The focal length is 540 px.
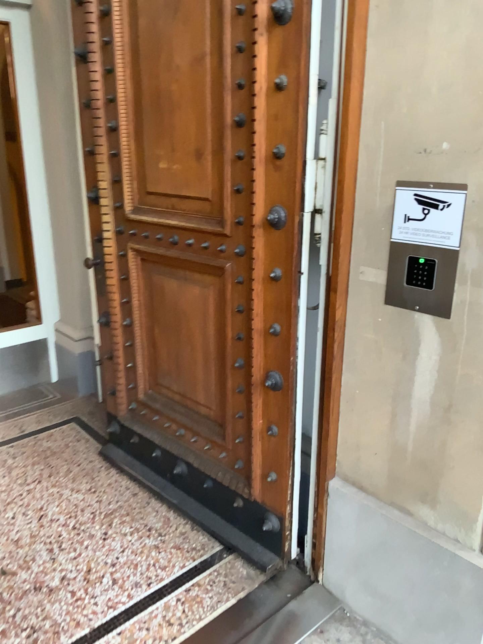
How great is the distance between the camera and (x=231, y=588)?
197 cm

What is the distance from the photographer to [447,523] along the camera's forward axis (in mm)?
1560

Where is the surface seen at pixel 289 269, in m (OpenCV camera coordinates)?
(0.16, -0.15, 1.71)

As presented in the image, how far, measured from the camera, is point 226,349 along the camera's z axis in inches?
80.4

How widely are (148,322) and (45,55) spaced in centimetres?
177

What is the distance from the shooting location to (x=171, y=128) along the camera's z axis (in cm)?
201

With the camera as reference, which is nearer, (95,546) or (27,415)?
(95,546)

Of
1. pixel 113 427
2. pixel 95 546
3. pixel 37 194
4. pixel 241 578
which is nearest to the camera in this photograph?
pixel 241 578

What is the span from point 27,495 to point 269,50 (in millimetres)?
2108

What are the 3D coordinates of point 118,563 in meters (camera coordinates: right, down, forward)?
(-0.47, 0.96, 2.07)

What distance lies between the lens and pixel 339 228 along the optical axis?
1638 mm

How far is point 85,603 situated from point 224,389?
2.93ft

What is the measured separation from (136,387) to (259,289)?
98 centimetres

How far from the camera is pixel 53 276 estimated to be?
3.48 m

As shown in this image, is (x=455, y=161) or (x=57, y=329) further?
(x=57, y=329)

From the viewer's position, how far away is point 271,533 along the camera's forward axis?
2.08 meters

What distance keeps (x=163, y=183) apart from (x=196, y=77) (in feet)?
1.38

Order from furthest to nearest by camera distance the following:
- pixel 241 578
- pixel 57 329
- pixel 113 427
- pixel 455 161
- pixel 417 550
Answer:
1. pixel 57 329
2. pixel 113 427
3. pixel 241 578
4. pixel 417 550
5. pixel 455 161

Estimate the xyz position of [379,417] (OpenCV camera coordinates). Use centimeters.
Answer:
(44, 32, 168)

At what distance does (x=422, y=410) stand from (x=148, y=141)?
56.2 inches

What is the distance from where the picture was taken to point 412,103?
1.40 metres

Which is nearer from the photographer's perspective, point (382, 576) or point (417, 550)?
point (417, 550)

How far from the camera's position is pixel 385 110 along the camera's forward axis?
4.81 ft
